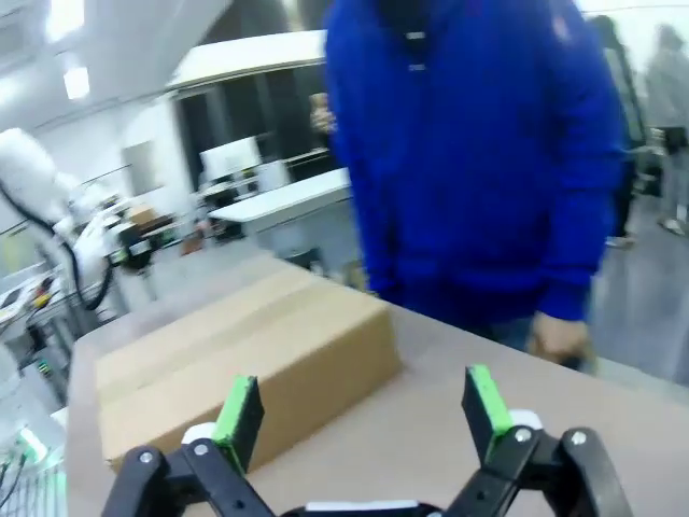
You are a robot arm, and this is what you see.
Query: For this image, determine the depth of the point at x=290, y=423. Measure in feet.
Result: 1.3 ft
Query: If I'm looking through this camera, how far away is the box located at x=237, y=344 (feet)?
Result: 1.4 ft
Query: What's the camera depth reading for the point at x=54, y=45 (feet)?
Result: 7.3 ft
